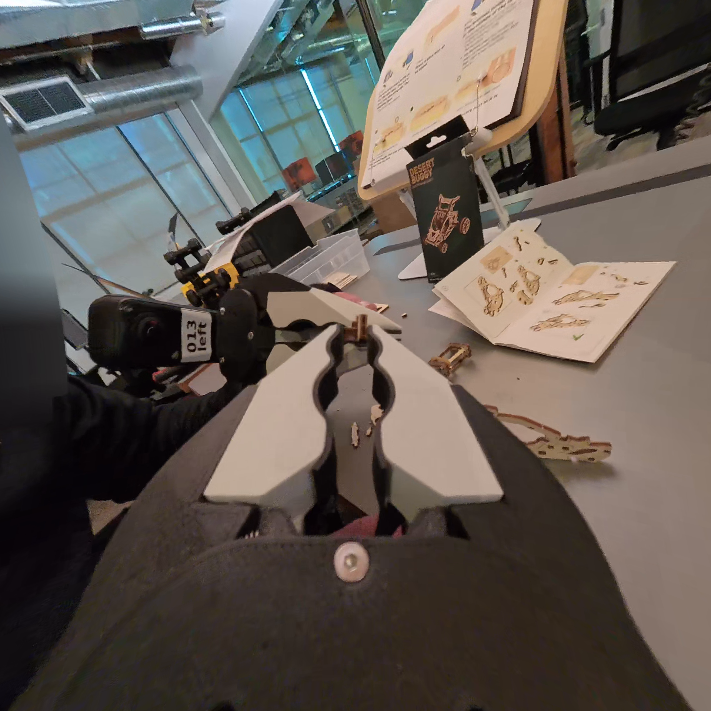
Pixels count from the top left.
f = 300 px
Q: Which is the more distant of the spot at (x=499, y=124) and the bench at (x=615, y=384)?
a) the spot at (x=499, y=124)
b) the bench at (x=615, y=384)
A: a
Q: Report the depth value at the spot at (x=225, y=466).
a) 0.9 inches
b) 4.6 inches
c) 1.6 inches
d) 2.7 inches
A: d
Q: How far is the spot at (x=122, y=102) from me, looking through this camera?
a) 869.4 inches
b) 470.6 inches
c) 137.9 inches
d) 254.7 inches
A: c
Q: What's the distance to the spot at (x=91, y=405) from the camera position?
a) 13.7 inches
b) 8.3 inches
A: a
